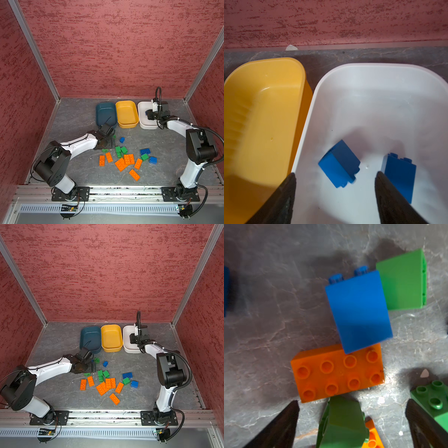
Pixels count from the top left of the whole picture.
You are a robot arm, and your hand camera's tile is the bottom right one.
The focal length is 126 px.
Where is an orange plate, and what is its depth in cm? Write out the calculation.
Location: (337, 371)
Edges: (294, 379), (382, 358)
Span in the image = √((382 − 294)² + (379 − 358)²) = 90 px
True span ≈ 6.3 cm
Distance from the camera = focal length × true span / span in the image = 126 × 6.3 / 90 = 8.8 cm
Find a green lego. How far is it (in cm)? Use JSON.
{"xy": [343, 422], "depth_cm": 9.1}
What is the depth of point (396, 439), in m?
0.131
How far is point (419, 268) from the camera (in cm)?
7.4
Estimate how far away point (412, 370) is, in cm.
12.0
